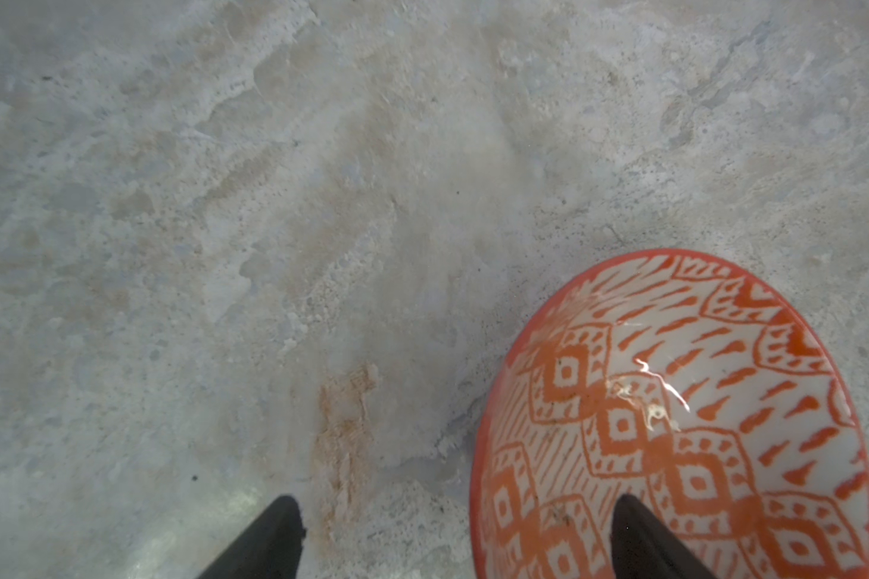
How far ahead, along the approach direction, is the red-orange patterned bowl near x=670, y=391 from the gripper fingers? 55 millimetres
Would the gripper have to move left or right to meet the red-orange patterned bowl near x=670, y=391? right
